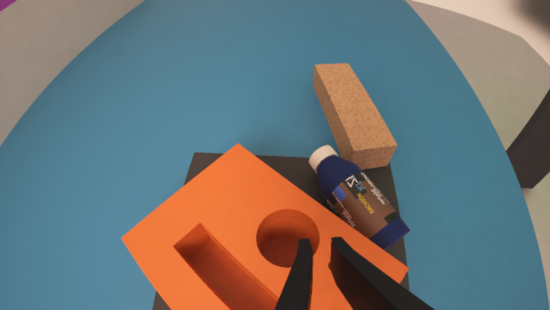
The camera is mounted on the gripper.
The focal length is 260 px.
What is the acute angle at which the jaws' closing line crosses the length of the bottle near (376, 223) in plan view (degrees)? 63 degrees
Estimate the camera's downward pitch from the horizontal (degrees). 51 degrees
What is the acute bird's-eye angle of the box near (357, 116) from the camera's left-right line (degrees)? 82 degrees
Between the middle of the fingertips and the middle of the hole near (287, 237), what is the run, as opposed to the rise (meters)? 0.03 meters
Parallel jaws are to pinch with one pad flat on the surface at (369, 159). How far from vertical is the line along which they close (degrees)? 90 degrees
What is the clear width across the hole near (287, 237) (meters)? 0.05 meters
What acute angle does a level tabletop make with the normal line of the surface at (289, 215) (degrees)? 0 degrees
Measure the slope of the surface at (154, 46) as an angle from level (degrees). 0 degrees
